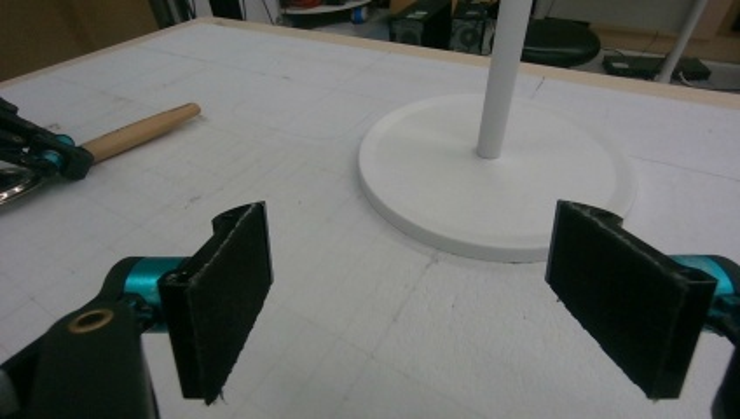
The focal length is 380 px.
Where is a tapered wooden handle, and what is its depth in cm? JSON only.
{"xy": [138, 131], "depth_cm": 34.7}
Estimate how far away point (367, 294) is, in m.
0.219
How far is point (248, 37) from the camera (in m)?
0.596
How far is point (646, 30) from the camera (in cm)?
174.9
